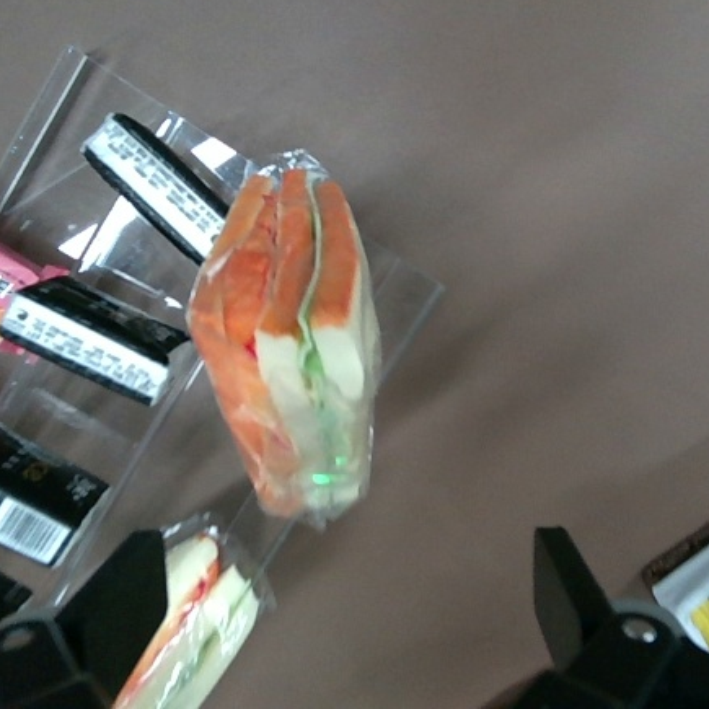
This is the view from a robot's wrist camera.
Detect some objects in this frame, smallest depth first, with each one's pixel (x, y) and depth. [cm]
1. snack bag: [284, 328], 17.2 cm
2. black snack box: [124, 152], 26.6 cm
3. snack bag: [214, 605], 27.3 cm

